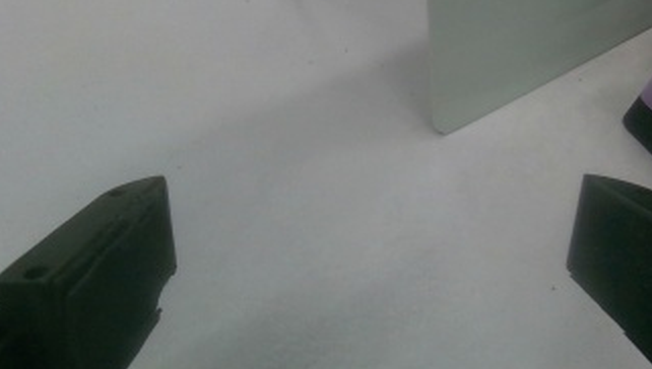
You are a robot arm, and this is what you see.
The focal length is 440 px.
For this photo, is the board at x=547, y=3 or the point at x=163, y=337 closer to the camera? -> The point at x=163, y=337, by the look of it.
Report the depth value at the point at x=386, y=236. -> About 6.1 inches.
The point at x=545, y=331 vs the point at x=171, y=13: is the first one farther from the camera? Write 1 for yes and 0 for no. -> 0
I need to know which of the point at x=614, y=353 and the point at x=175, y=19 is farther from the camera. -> The point at x=175, y=19 is further.
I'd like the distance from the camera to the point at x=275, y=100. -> The camera is 7.7 inches from the point at x=275, y=100.
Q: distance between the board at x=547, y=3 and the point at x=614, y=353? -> About 5.7 inches, straight-line.
